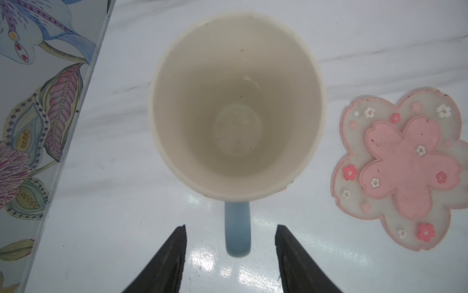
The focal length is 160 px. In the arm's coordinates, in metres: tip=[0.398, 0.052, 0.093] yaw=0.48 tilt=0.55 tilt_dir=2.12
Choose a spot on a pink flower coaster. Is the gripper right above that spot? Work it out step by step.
Pink flower coaster: pixel (400, 178)
Spot straight below the gripper: (235, 198)
Error right in the picture ~ 0.171 m
Error up in the picture ~ 0.021 m
Picture right, in the arm's axes = (cos(yaw), sin(yaw)) = (cos(0.48), sin(0.48)) = (0.887, 0.462)
Picture up, in the arm's axes = (-sin(yaw), cos(yaw)) = (-0.462, 0.887)
Move = error right * picture right + error up * picture up = 0.171 * (0.887, 0.462) + 0.021 * (-0.462, 0.887) = (0.142, 0.098) m
Goal = tip + move = (0.398, 0.052) + (0.142, 0.098) = (0.540, 0.150) m
Distance to move = sqrt(0.142**2 + 0.098**2) = 0.173 m
Lined up (within 0.02 m)? 0.173 >= 0.02, so no
